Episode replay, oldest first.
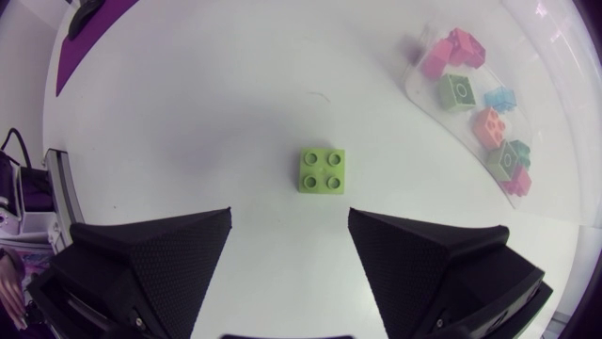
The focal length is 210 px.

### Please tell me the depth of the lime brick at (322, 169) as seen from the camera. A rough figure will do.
146 millimeters

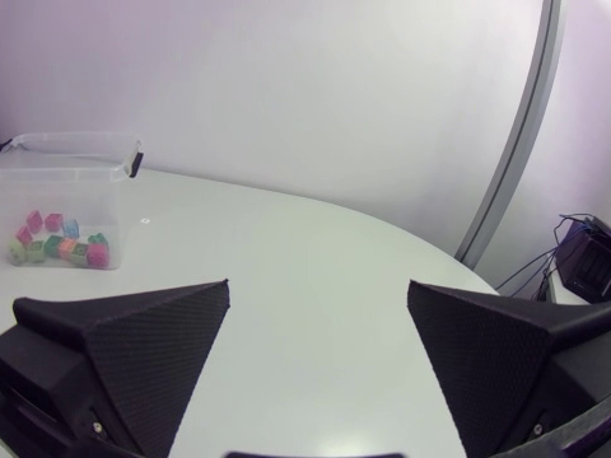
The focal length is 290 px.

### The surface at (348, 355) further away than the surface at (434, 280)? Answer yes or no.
No

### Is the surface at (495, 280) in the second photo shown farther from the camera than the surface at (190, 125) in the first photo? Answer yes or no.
Yes

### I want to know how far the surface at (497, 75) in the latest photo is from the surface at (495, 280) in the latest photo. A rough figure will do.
851 millimeters

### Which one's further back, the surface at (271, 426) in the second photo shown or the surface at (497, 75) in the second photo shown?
The surface at (497, 75) in the second photo shown

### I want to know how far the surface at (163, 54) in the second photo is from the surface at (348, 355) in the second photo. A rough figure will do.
796 millimeters

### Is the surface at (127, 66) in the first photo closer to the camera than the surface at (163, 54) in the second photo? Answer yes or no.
Yes

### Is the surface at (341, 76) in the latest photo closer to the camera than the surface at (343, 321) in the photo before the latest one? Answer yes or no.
No

